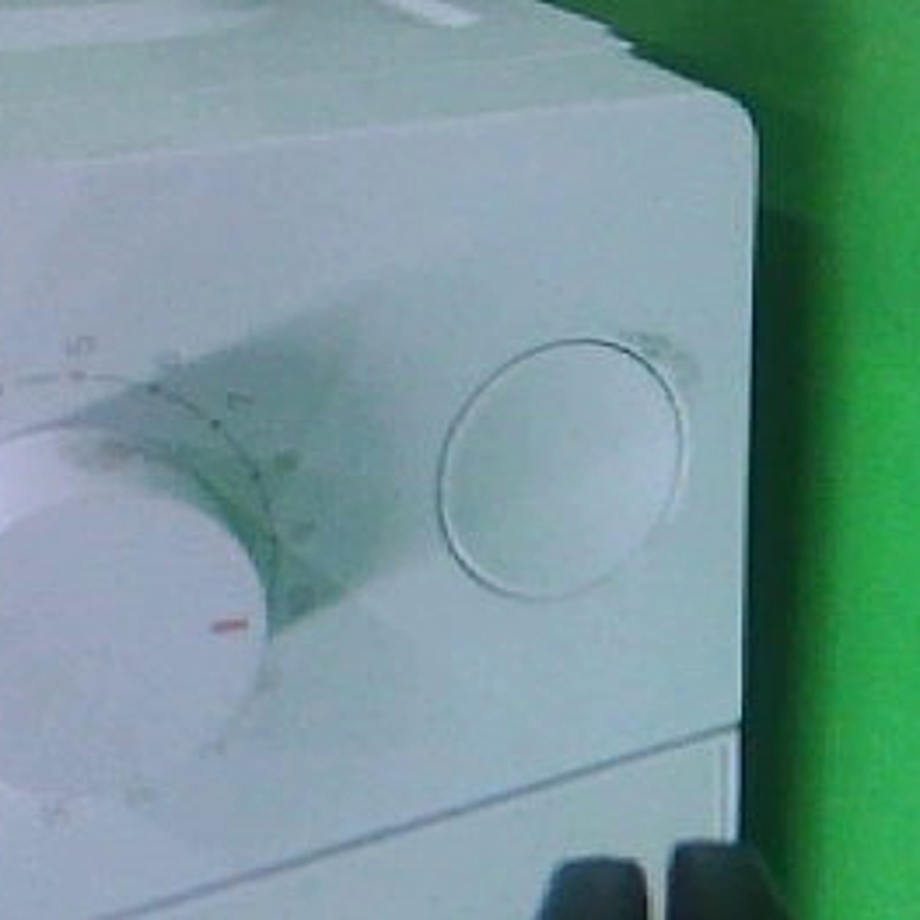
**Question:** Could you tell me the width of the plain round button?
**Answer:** 0.036 m

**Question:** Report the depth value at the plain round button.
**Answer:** 0.224 m

